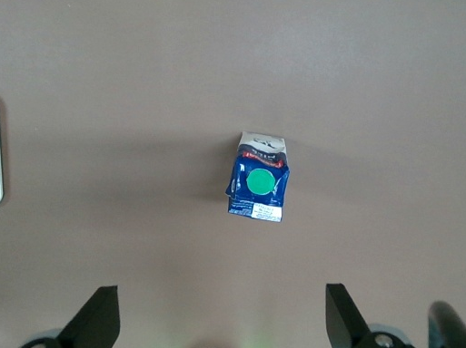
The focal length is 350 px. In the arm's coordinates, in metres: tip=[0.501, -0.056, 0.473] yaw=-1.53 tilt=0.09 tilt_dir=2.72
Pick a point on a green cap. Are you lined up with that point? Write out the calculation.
Green cap: pixel (260, 179)
Spot straight below the gripper: (243, 164)
Gap right in the picture ≈ 0.020 m
Gap up in the picture ≈ -0.016 m
Picture right, in the arm's axes = (cos(yaw), sin(yaw)) = (cos(-1.53), sin(-1.53)) = (0.041, -0.999)
Picture up, in the arm's axes = (-sin(yaw), cos(yaw)) = (0.999, 0.041)
Move = gap right × picture right + gap up × picture up = 0.020 × (0.041, -0.999) + (-0.016) × (0.999, 0.041) = (-0.015, -0.021) m
Goal = tip + move = (0.501, -0.056) + (-0.015, -0.021) = (0.486, -0.077) m
Length of the move = √((-0.015)² + (-0.021)²) = 0.026 m
Lined up (within 0.02 m)? 0.026 ≥ 0.02, so no
